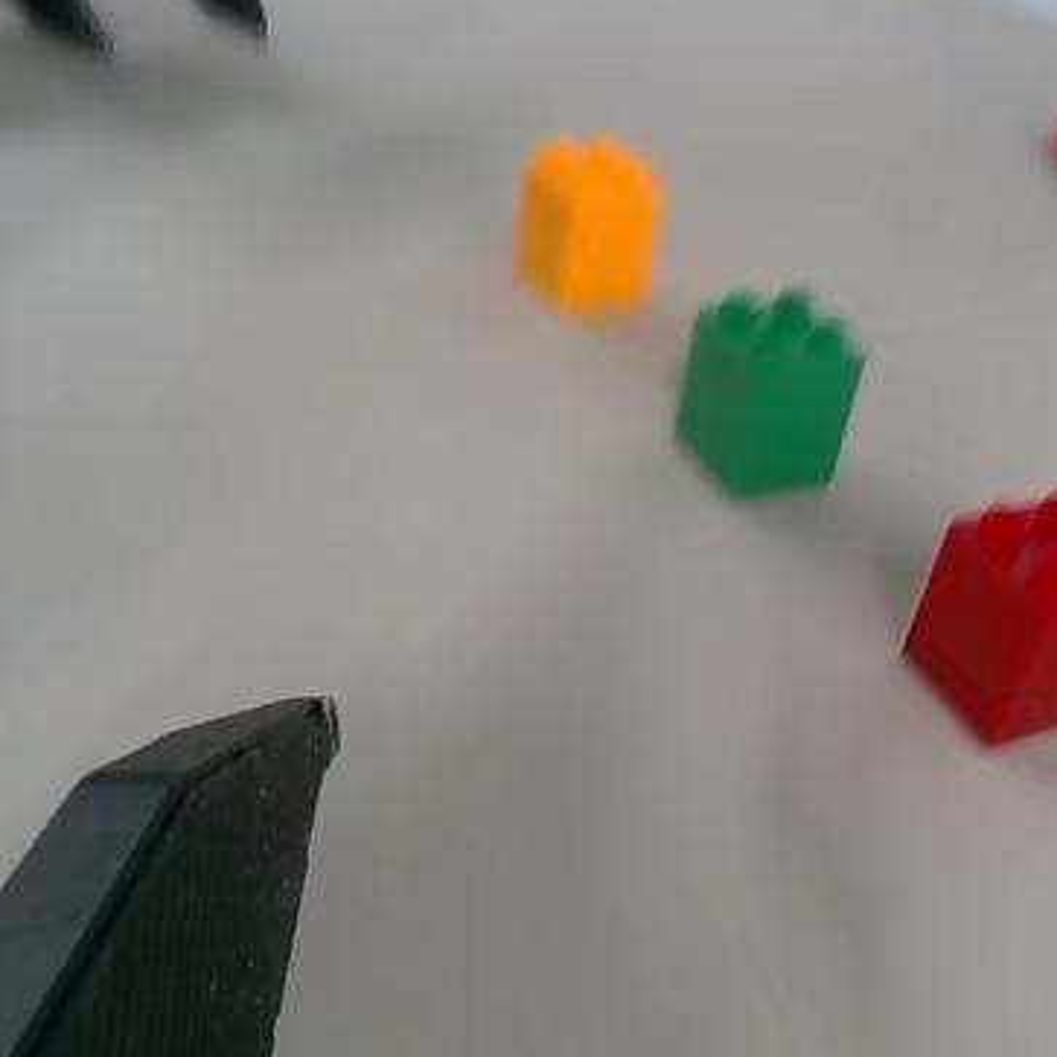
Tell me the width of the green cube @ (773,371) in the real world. I'd put it at 4.1 centimeters.
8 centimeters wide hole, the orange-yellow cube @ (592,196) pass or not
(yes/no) yes
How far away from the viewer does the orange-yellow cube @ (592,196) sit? The camera is 31.2 centimeters from the orange-yellow cube @ (592,196).
